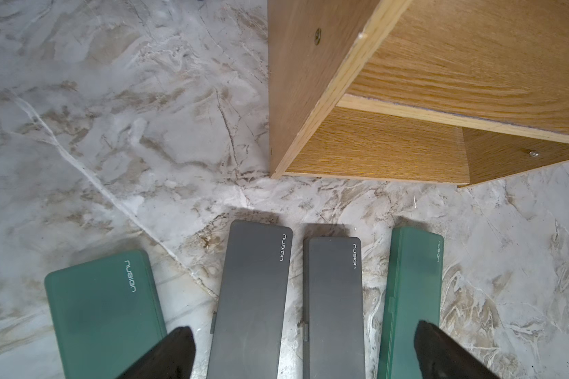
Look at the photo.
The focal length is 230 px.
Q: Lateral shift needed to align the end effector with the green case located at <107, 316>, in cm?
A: left 17.0 centimetres
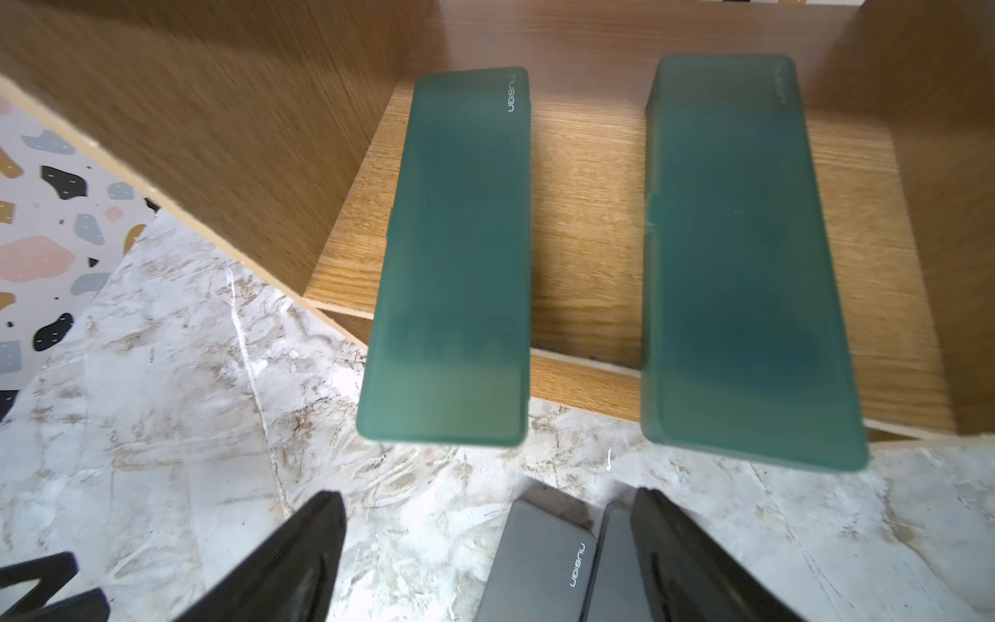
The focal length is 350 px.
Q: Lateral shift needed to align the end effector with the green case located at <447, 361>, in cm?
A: left 1.9 centimetres
